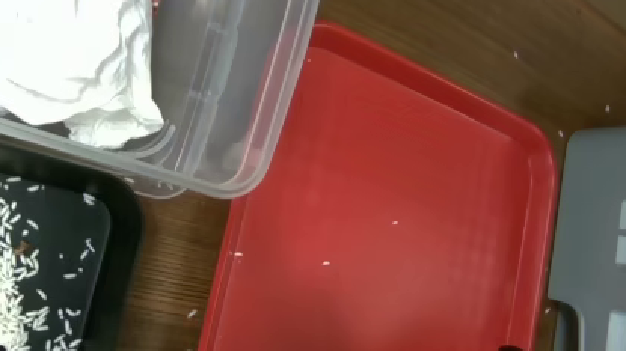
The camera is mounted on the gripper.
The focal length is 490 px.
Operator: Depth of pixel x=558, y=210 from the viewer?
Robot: About 49.0 cm from the camera.
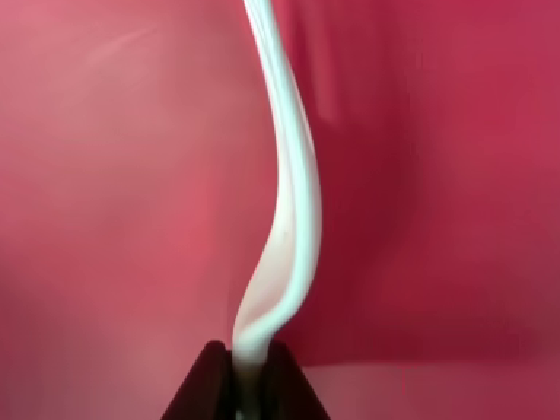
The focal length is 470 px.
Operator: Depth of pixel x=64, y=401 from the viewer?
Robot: About 12.8 cm from the camera.
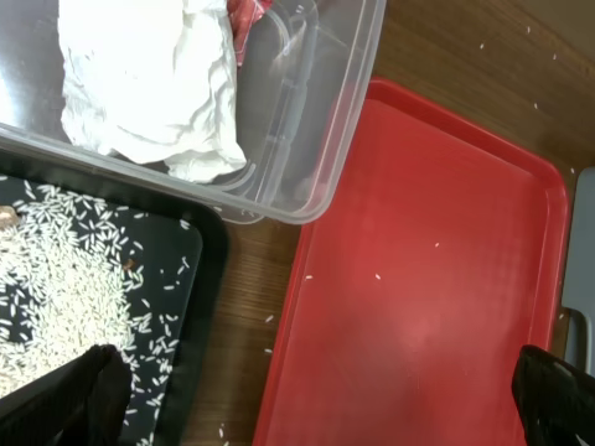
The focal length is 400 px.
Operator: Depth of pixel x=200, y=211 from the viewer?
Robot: About 26.9 cm from the camera.
